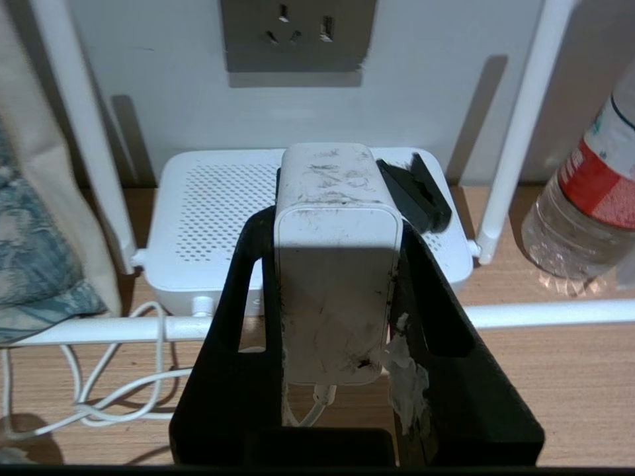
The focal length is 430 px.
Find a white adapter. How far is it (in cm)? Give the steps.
Pixel: (328, 278)
Edge pixels: (275, 264), (396, 264)
Span in the image = 396 - 275 = 121 px
Actual span ≈ 3.1 cm
Distance from the camera = focal length × actual span / span in the image = 430 × 3.1 / 121 = 11.0 cm
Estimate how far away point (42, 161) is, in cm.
20.7
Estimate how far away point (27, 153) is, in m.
0.200
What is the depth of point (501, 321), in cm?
28.1
